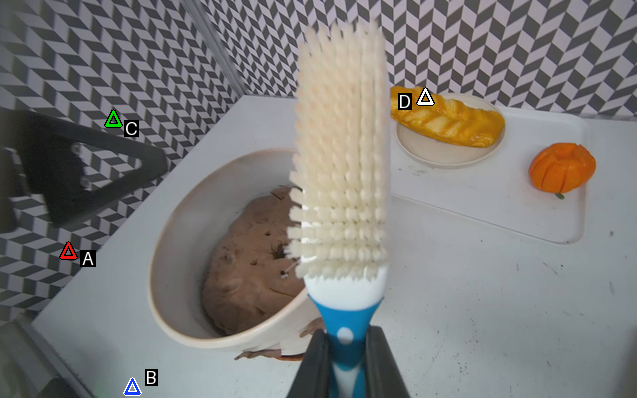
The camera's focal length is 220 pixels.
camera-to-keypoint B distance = 31.4cm.
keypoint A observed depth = 46.0cm.
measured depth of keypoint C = 50.3cm.
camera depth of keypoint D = 42.6cm.
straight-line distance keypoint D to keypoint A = 77.5cm.
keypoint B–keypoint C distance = 50.5cm.
